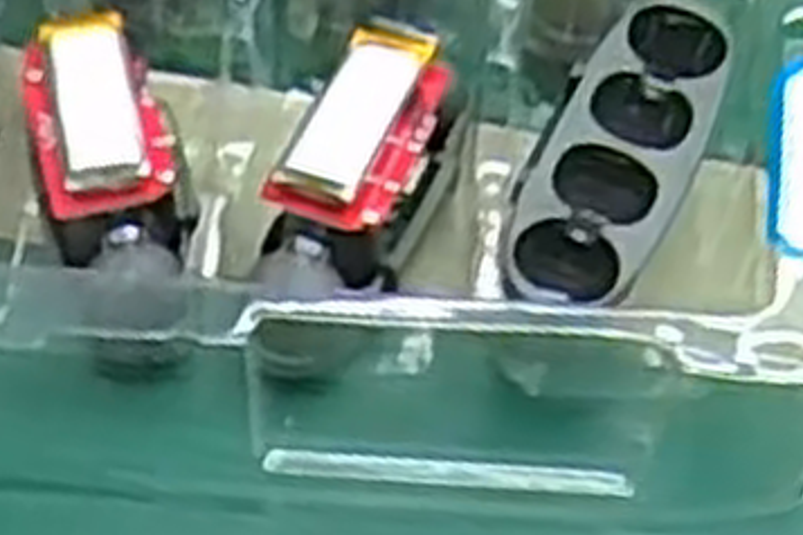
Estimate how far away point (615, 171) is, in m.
0.28
